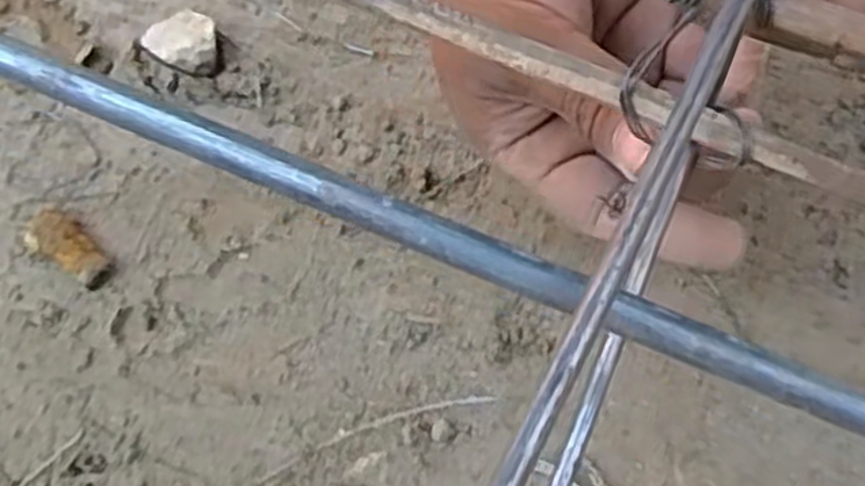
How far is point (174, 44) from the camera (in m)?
0.349
